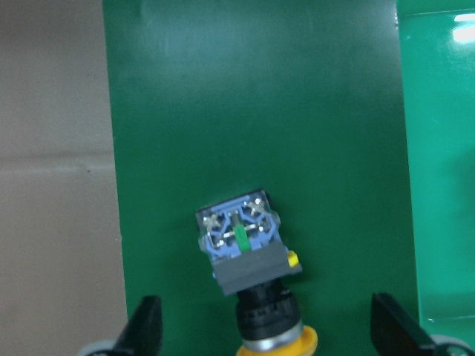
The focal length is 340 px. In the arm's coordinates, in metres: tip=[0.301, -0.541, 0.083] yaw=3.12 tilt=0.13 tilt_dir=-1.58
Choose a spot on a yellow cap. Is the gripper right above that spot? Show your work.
Yellow cap: pixel (306, 345)
Going straight down, the gripper lands at: (265, 304)
Gap right in the image ≈ 0.016 m
Gap up in the image ≈ -0.014 m
Image right, in the arm's axes = (cos(yaw), sin(yaw)) = (cos(3.12), sin(3.12)) = (-1.000, 0.022)
Image up, in the arm's axes = (-sin(yaw), cos(yaw)) = (-0.022, -1.000)
Move = gap right * image right + gap up * image up = 0.016 * (-1.000, 0.022) + (-0.014) * (-0.022, -1.000) = (-0.016, 0.014) m
New position = tip + move = (0.301, -0.541) + (-0.016, 0.014) = (0.285, -0.527) m
Distance to move = sqrt((-0.016)^2 + 0.014^2) = 0.021 m
Lined up (within 0.02 m)? 0.021 >= 0.02, so no
